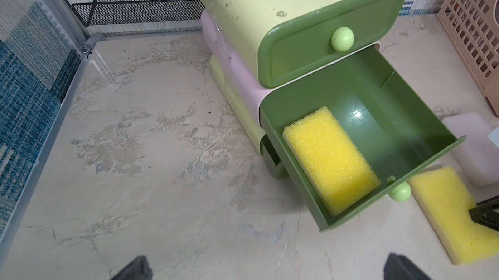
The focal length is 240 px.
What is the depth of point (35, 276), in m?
0.307
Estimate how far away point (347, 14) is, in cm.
23.6
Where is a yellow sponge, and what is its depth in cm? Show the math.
Location: (470, 240)
Endpoints: (433, 228), (475, 204)
Apparent span = √((475 - 433)² + (228 - 204)²) = 48 px
Real span ≈ 6.7 cm
Depth = focal length · real span / apparent span = 240 · 6.7 / 48 = 33.5 cm
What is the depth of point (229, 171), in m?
0.385
